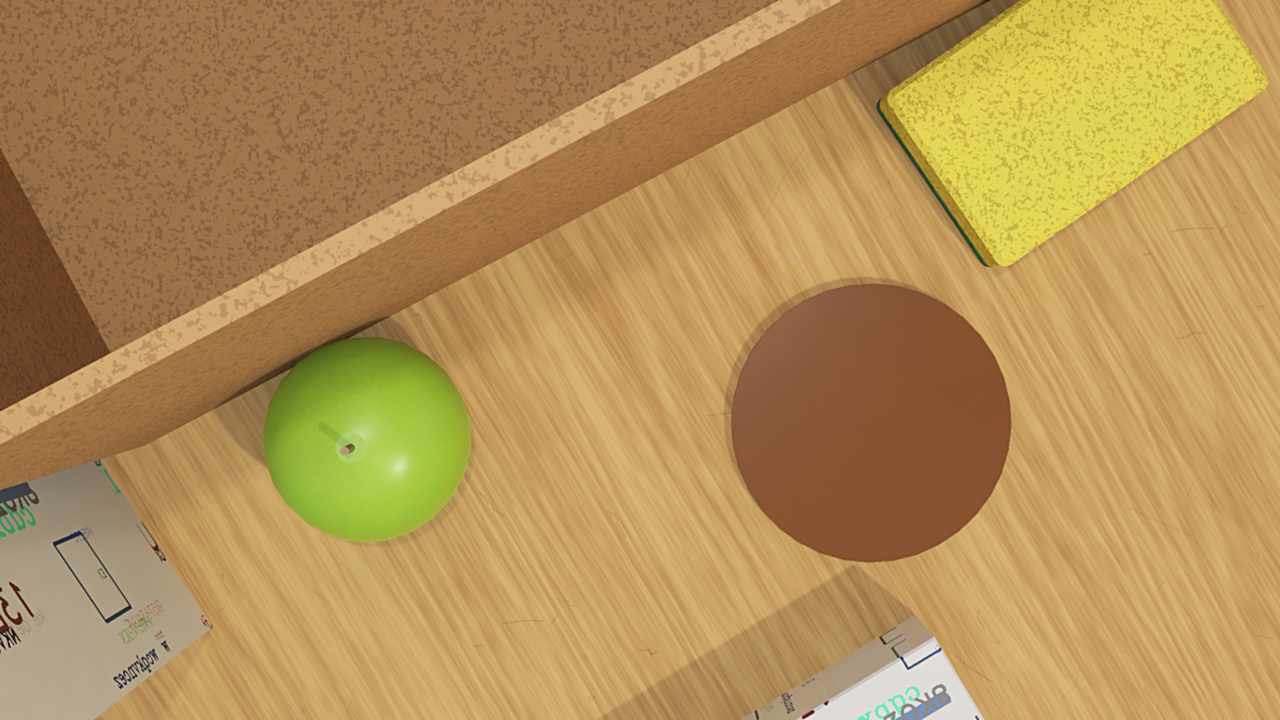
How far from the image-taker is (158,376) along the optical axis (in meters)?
0.339

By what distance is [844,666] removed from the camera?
1.719 ft

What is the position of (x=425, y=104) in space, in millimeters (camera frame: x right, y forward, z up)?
(-69, 525, 83)

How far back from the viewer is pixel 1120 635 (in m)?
0.534

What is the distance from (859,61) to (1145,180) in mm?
110

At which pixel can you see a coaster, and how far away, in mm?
[871,422], 528 mm

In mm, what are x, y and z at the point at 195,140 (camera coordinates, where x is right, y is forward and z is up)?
(-144, 525, 71)

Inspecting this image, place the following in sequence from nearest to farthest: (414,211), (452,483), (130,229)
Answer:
(414,211) < (452,483) < (130,229)

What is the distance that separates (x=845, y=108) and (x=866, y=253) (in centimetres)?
4.8

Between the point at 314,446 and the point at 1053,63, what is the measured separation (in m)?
0.253

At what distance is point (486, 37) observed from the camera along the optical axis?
0.524 m

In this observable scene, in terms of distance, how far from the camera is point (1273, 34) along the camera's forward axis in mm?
526

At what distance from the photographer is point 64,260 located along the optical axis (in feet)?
1.729

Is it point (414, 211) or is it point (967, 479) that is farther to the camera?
point (967, 479)

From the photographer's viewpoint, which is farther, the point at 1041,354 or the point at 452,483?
the point at 1041,354

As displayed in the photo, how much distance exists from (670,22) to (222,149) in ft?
0.494

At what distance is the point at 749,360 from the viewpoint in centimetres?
52.7

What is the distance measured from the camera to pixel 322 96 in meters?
0.525
